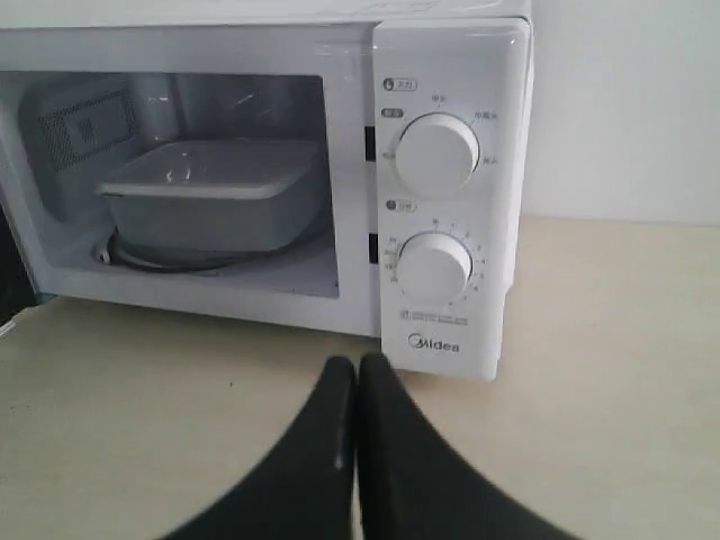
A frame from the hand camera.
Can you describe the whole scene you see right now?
A white Midea microwave stands on a pale tabletop, with two round dials on its control panel. Inside it is a lidded, greyish translucent box. Dark gripper fingers reach up from the bottom of the view, and there is a plain pale wall behind.
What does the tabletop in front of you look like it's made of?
Pale wood or wood-look laminate.
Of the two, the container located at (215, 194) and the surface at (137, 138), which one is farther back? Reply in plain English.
Between the container located at (215, 194) and the surface at (137, 138), the more distant from the lens is the surface at (137, 138).
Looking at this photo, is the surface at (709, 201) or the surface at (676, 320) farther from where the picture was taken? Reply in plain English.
From the camera's viewpoint, the farther of the surface at (709, 201) and the surface at (676, 320) is the surface at (709, 201).
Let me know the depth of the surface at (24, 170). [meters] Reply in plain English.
By my estimate, the surface at (24, 170) is 0.475 meters from the camera.
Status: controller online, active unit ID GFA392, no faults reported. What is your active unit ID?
GFA392
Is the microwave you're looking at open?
Yes, it's open.
